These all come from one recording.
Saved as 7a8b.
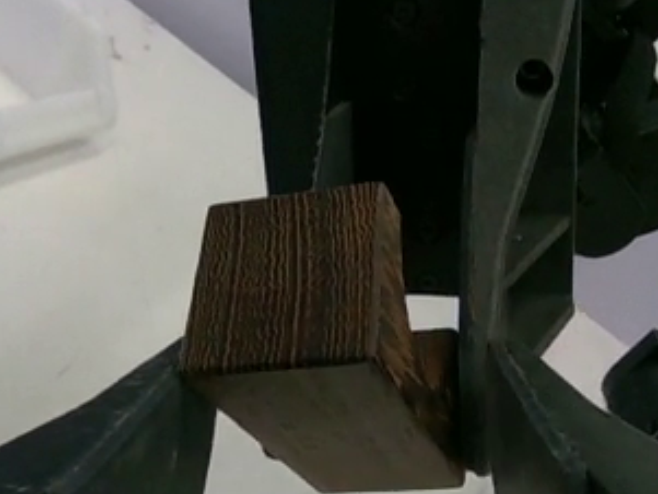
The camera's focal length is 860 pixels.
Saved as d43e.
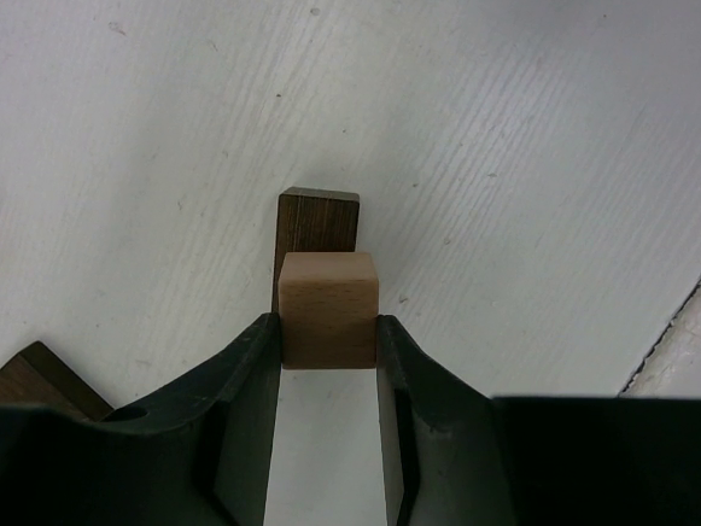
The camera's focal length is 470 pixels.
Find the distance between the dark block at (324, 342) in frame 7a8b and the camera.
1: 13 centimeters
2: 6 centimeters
1
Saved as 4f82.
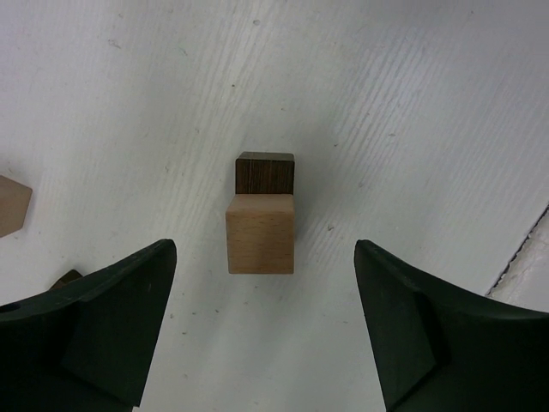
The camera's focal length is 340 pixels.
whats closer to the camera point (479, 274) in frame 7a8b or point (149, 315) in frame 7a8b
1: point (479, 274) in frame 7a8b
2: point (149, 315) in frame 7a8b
1
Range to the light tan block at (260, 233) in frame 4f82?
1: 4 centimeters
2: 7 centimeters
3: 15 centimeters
3
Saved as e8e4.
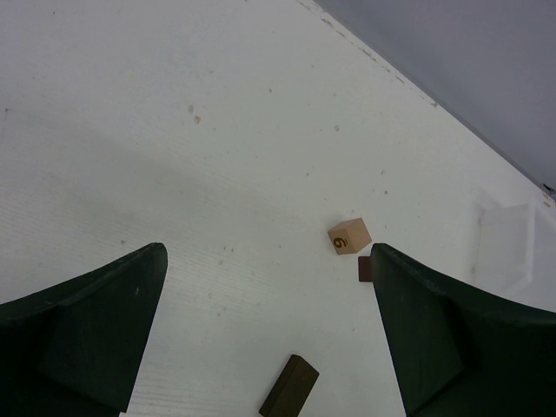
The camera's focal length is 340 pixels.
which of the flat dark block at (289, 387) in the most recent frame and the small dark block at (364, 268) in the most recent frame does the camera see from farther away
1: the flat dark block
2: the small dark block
2
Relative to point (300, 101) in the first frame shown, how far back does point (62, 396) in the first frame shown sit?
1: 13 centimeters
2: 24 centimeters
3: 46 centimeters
2
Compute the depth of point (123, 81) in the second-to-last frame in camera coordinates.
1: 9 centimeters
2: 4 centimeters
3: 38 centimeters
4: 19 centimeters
4
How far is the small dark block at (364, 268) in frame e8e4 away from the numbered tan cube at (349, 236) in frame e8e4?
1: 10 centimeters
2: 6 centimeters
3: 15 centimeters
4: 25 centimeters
2
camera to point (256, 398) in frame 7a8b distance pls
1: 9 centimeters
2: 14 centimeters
2
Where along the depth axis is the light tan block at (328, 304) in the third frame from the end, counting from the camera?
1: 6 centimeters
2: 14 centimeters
2
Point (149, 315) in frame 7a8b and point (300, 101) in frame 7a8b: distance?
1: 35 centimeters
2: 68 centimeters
1
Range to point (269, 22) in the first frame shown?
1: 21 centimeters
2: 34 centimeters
1
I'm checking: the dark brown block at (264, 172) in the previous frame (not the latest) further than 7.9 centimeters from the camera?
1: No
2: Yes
2
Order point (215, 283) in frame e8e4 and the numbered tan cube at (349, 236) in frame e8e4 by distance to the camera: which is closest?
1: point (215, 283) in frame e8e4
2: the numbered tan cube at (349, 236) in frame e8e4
1
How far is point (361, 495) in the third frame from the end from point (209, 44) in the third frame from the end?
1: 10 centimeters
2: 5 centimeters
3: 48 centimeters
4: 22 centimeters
4
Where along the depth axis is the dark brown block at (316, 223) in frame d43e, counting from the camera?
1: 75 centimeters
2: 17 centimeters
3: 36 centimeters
2
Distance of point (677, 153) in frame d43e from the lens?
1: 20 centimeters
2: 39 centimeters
1
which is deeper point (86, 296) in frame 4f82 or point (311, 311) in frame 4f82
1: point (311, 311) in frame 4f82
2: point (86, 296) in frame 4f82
1
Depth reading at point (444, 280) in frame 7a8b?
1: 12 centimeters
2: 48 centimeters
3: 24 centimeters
3
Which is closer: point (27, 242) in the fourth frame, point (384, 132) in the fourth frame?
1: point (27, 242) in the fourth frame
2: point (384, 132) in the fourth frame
1
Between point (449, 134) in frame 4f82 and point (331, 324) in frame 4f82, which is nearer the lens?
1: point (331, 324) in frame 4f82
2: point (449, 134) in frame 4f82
2
